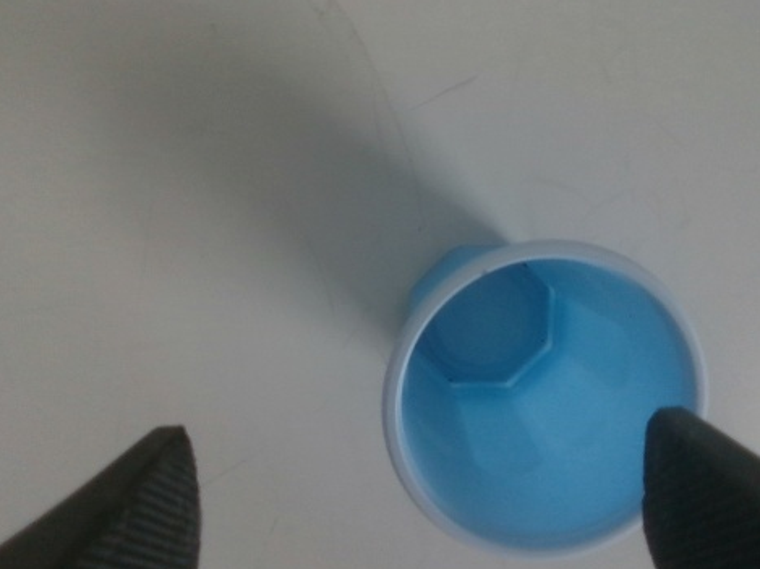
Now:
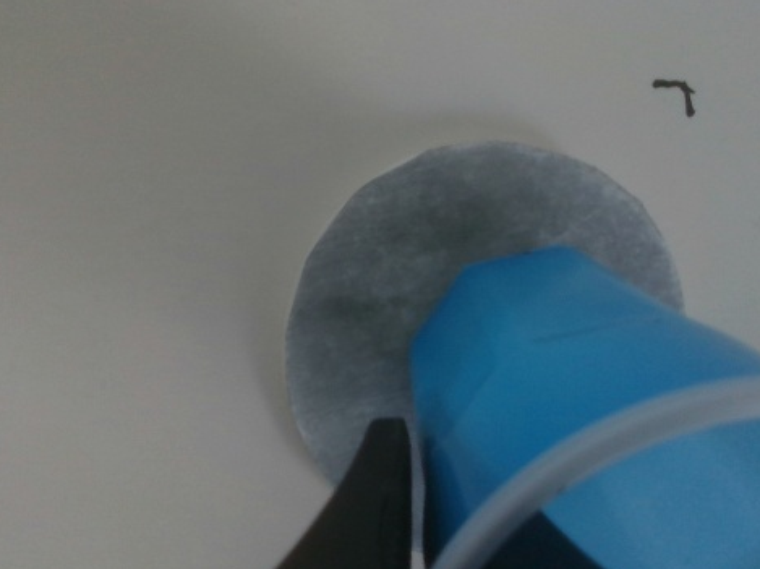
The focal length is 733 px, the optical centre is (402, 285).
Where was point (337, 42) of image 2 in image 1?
out of view
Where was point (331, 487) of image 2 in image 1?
on the gripper
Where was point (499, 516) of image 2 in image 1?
on the gripper
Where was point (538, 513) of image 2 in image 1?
on the gripper
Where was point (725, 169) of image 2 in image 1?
out of view
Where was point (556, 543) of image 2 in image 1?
on the gripper
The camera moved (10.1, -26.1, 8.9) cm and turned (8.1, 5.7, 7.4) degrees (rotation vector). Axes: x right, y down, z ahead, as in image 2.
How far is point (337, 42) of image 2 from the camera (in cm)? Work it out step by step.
Match in image 1: out of view, so can't triangulate
Depth by eye ≈ 16.6 cm
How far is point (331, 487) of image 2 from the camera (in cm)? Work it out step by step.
Match in image 1: it moves with the camera, so can't triangulate
Depth by eye ≈ 9.4 cm
